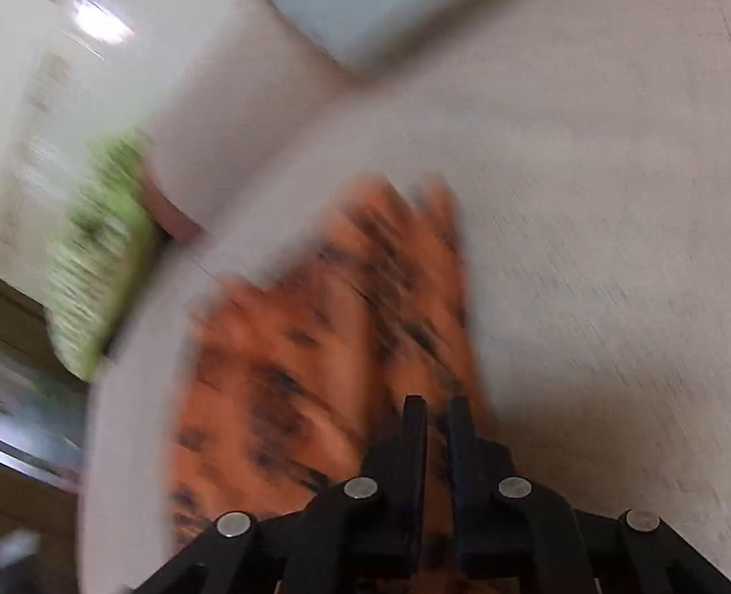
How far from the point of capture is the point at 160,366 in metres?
0.56

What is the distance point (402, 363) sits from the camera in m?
0.17

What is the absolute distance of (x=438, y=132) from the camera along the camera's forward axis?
1.014 ft

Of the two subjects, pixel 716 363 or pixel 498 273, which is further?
pixel 498 273

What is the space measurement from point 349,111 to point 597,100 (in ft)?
1.12

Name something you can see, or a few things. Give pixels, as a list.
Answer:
- orange garment [289,360]

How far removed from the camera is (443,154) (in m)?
0.29

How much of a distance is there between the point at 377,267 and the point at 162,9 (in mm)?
862

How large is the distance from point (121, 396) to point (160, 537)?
0.41 meters

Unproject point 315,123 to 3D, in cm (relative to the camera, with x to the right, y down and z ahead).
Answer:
(-8.0, -25.4, 57.4)

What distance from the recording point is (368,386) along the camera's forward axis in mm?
168

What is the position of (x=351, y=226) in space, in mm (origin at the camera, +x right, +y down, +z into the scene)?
(-8, -37, 216)

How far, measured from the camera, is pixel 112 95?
77.0cm

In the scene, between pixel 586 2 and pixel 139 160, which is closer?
pixel 586 2

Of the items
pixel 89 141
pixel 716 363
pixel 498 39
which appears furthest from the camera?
pixel 89 141

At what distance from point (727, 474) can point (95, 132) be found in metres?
1.21

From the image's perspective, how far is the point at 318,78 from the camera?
52.4cm

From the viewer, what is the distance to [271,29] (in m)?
0.49
